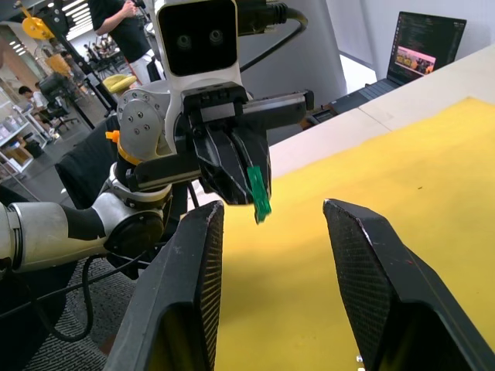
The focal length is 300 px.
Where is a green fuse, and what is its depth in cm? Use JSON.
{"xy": [260, 196], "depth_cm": 11.9}
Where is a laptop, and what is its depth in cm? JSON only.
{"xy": [427, 40], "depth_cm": 95.6}
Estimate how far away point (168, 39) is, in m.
0.15
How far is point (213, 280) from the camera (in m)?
0.07
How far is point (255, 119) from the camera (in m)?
0.18
